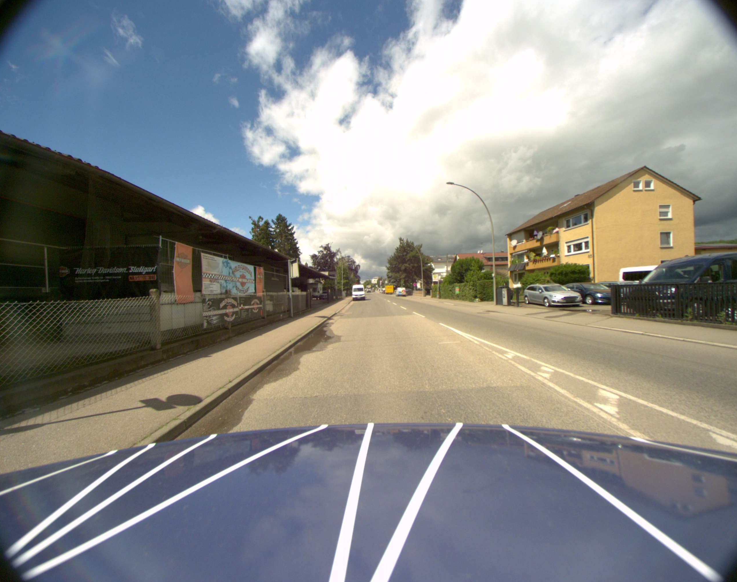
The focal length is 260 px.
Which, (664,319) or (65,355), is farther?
(664,319)

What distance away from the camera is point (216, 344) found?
301 inches

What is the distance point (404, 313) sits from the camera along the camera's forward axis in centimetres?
1735

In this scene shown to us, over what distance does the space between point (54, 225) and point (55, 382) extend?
7539mm

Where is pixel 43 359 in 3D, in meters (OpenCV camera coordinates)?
(-7.19, 1.52, 5.87)

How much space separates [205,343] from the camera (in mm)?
7128

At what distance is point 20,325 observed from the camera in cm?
745

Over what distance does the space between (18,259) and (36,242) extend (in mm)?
715

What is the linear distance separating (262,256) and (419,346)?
16.5 meters

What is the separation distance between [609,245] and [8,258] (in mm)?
37555

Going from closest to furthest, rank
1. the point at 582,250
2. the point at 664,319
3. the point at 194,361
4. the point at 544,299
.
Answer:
the point at 194,361 → the point at 664,319 → the point at 544,299 → the point at 582,250

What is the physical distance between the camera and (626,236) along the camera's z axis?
2489 centimetres

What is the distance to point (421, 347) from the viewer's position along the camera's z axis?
7487 millimetres

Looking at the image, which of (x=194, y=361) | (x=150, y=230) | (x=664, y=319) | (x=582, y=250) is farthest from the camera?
(x=582, y=250)

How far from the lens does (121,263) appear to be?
6852mm

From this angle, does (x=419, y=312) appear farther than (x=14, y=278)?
Yes

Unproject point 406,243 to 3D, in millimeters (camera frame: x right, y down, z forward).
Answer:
(8290, -10512, 57898)

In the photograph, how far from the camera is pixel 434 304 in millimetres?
26387

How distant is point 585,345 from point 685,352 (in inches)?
76.0

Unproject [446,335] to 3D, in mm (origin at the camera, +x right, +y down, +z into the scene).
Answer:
(2666, 1539, 8918)

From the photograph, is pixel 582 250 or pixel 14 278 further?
pixel 582 250

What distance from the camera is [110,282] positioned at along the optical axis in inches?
270

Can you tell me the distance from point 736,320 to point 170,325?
16.1m
